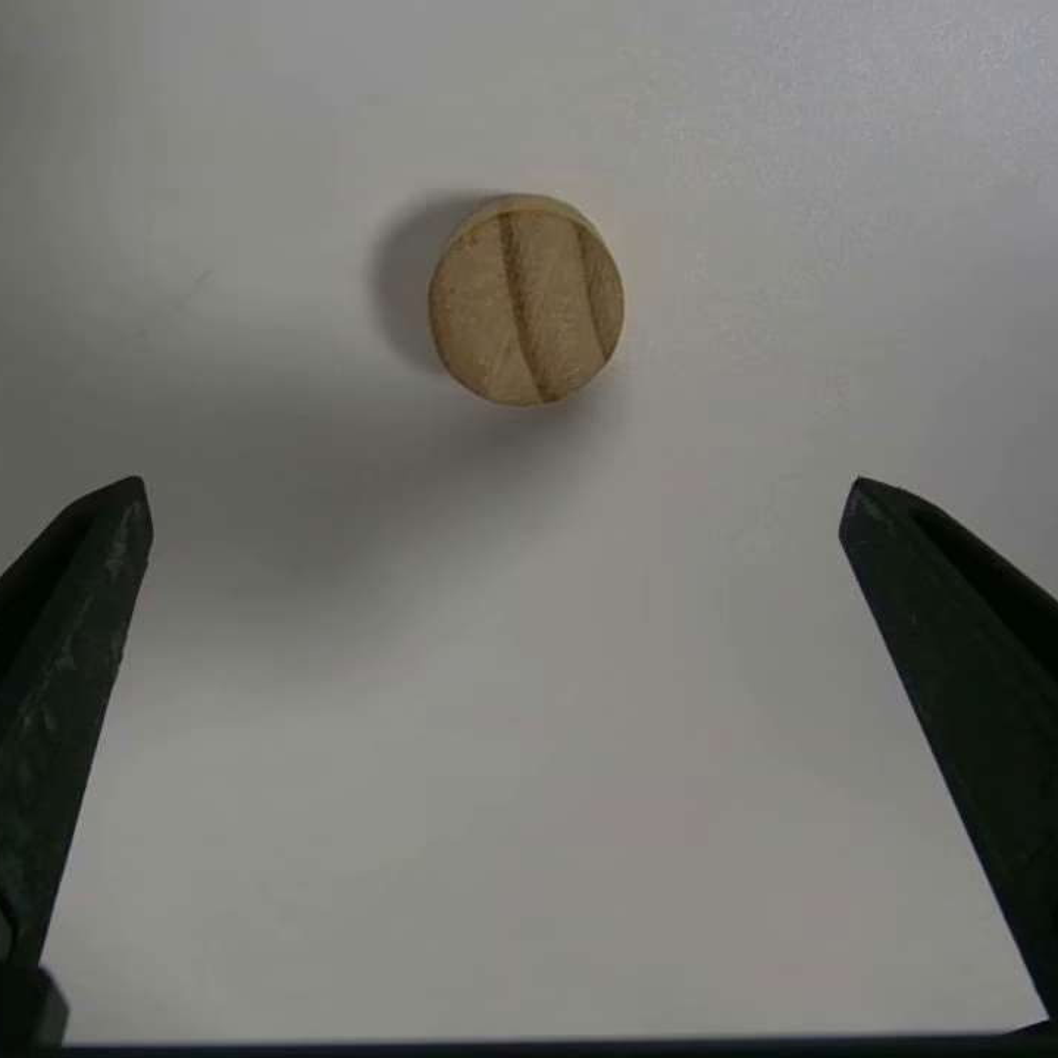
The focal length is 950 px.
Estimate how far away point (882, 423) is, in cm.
17.5
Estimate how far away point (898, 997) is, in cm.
23.5
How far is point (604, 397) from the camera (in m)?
0.18
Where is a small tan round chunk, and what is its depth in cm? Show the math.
Pixel: (526, 281)
Edges: (526, 196), (526, 404)
Apparent size = 404 - 196 = 208 px
Actual size ~ 3.3 cm
Depth = focal length * actual size / apparent size = 950 * 3.3 / 208 = 15.1 cm
